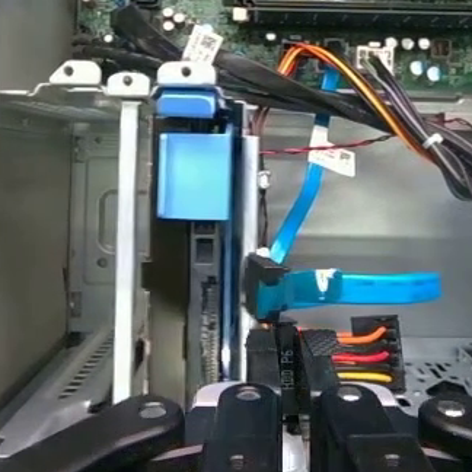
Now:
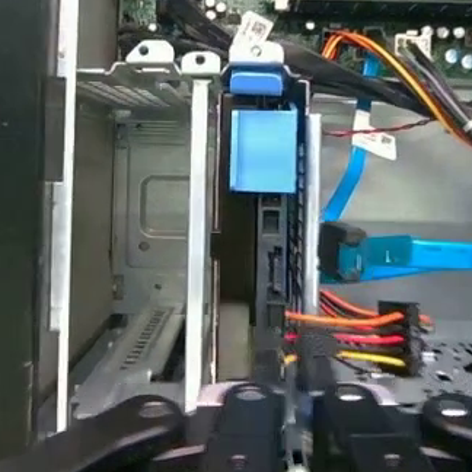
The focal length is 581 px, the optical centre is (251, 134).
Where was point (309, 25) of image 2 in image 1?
[270, 36]
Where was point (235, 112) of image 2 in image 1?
[163, 136]
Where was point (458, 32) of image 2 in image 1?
[423, 43]
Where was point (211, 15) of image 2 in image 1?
[169, 25]
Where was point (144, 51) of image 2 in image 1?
[69, 72]
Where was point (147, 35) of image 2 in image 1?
[98, 48]
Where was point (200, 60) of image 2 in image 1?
[127, 81]
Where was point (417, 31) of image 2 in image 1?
[380, 42]
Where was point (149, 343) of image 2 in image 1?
[96, 367]
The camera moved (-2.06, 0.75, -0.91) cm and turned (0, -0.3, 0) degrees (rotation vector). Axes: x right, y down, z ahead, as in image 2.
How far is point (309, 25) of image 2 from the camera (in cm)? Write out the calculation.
In image 1: (270, 36)
Lens distortion: small
With the camera's turn undone = (270, 36) rotated by (0, 0.3, 0) degrees = (273, 36)
Shift in x = 273 − 309 = -36 px
Pixels from centre = 273 − 251 = 22 px
Depth = (focal length × move right − pixels from centre × move ahead) ÷ shift = (581 × (-2.06) − 22 × (-0.91)) ÷ (-36) = (-1196.86 − (-20.02)) ÷ (-36) = -1176.84 ÷ (-36) = 32.7 cm
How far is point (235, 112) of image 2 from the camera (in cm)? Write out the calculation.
In image 1: (163, 136)
Lens distortion: small
With the camera's turn undone = (163, 136) rotated by (0, 0.3, 0) degrees = (166, 136)
Shift in x = 166 − 235 = -69 px
Pixels from centre = 166 − 251 = -85 px
Depth = (focal length × move right − pixels from centre × move ahead) ÷ shift = (581 × (-2.06) − (-85) × (-0.91)) ÷ (-69) = (-1196.86 − 77.35) ÷ (-69) = -1274.21 ÷ (-69) = 18.5 cm
